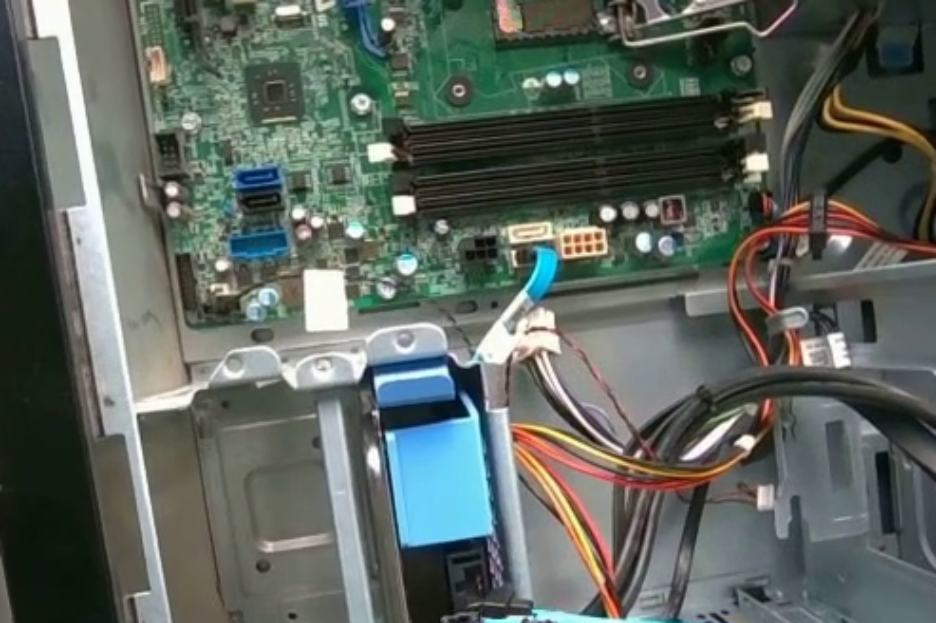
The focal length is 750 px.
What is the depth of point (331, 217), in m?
0.294
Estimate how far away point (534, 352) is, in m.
0.302
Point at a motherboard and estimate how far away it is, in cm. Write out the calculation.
Pixel: (399, 103)
Endpoints: (153, 124), (752, 65)
Size in the image = sqrt((752 - 153)^2 + (124 - 65)^2) = 602 px
Physical size ≈ 24.1 cm
Depth = focal length * physical size / size in the image = 750 * 24.1 / 602 = 30.0 cm
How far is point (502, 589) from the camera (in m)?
0.172
